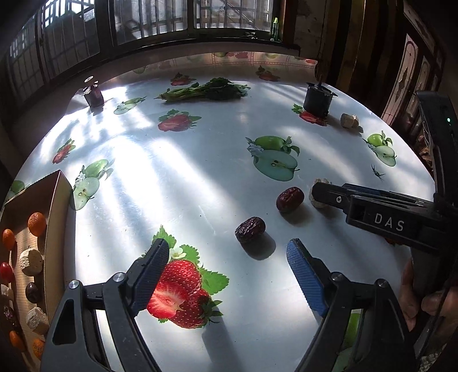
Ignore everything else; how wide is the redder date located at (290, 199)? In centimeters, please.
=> 2.2 cm.
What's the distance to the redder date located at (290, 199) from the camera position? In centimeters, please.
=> 16.2 cm.
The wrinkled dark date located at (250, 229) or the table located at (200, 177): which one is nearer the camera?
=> The wrinkled dark date.
